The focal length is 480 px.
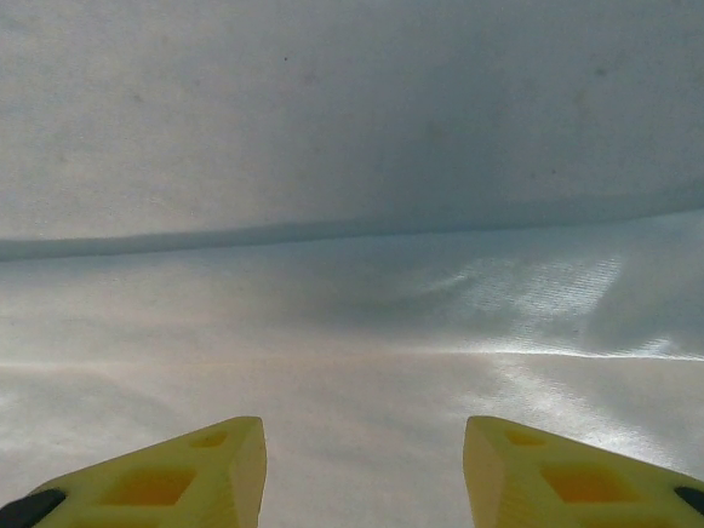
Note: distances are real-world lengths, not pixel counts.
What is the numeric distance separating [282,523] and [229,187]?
104 mm

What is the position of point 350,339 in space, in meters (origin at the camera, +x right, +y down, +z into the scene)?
(0.000, 0.021, 0.133)

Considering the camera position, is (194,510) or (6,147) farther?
(6,147)

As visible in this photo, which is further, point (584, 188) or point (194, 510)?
point (584, 188)

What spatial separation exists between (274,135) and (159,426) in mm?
93

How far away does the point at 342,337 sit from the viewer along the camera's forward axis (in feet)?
0.437

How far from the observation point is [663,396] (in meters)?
0.130

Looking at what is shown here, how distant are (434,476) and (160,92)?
132mm

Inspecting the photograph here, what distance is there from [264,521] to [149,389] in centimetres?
5.5

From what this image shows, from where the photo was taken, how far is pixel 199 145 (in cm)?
12.5

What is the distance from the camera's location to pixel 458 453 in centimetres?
13.8

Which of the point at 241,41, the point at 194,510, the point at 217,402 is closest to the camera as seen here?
the point at 194,510

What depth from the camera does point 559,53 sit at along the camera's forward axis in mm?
114

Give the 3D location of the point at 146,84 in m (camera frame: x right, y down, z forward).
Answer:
(-0.053, -0.047, 0.123)

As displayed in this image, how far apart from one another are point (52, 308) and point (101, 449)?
0.153 ft

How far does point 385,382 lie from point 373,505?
1.62 inches

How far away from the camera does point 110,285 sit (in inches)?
5.28

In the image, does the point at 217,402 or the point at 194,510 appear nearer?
the point at 194,510

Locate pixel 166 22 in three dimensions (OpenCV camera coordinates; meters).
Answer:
(-0.047, -0.061, 0.119)

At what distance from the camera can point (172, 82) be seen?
122mm

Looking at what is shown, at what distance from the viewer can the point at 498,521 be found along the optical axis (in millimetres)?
73

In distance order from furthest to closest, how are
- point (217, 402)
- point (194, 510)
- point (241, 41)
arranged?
point (217, 402) → point (241, 41) → point (194, 510)

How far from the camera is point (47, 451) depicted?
5.80 inches
